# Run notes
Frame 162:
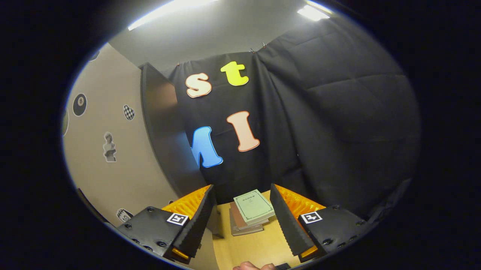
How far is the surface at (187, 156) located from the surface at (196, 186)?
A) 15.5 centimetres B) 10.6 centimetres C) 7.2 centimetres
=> A
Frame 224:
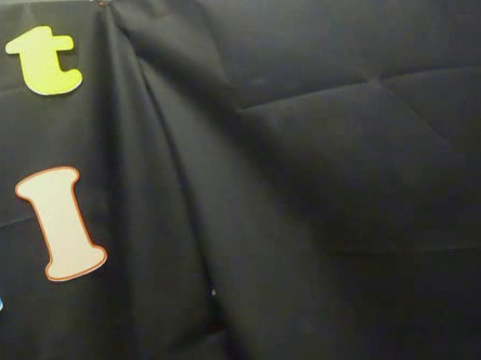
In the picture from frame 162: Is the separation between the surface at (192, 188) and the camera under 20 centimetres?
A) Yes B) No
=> B
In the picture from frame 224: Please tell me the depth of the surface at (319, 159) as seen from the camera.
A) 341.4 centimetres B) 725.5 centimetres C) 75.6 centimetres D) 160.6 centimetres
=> C
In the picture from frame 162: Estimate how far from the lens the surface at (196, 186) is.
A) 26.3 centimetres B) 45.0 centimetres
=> B
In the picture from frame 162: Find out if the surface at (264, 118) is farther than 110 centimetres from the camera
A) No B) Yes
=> A
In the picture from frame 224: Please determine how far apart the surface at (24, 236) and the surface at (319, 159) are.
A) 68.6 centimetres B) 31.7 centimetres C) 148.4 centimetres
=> A
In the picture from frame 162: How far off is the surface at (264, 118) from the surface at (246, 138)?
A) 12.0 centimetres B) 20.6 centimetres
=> B
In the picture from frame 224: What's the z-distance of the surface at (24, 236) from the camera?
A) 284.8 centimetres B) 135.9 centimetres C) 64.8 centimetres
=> C
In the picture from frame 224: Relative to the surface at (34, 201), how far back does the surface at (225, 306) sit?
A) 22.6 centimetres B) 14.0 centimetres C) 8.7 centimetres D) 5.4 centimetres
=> B
